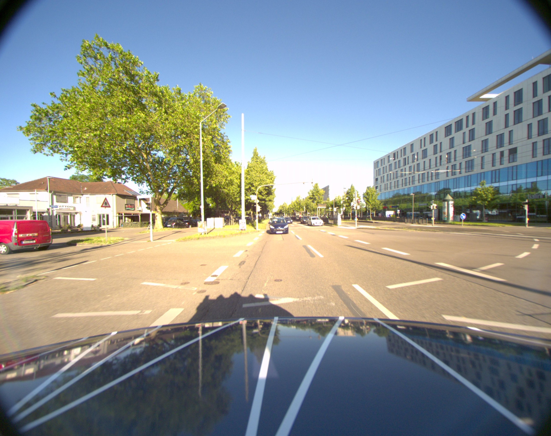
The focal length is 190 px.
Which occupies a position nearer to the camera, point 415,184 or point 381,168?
point 415,184

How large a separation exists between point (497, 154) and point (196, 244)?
192 ft

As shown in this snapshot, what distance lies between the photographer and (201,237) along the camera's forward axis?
15.5m

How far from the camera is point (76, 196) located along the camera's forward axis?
36993 mm

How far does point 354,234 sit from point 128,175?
2561cm

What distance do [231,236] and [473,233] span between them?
1893cm

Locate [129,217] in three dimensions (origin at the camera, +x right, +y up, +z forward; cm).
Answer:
(-3059, 59, 4034)

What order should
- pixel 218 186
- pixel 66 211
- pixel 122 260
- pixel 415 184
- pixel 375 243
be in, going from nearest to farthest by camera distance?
pixel 122 260 < pixel 375 243 < pixel 218 186 < pixel 66 211 < pixel 415 184

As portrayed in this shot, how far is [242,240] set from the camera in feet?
47.2

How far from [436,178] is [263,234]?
59.1 meters

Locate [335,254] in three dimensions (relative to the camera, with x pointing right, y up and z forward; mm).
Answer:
(2496, -1443, 8189)

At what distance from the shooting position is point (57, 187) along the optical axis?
34.7 metres

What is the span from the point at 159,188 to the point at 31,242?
1633 cm

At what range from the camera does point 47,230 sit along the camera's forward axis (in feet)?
36.2

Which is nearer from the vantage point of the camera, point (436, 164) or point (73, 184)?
point (73, 184)

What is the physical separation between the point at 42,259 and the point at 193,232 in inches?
474

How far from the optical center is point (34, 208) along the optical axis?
29071 millimetres

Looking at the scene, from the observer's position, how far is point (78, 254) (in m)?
10.3

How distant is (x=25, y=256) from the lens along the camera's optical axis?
9.88 metres

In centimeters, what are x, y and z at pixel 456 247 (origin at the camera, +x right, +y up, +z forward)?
(859, -128, 921)

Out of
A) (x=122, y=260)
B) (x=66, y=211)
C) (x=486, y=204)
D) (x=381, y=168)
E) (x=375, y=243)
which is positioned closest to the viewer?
(x=122, y=260)

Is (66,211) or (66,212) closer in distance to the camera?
(66,211)

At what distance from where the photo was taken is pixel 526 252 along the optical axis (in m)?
7.61
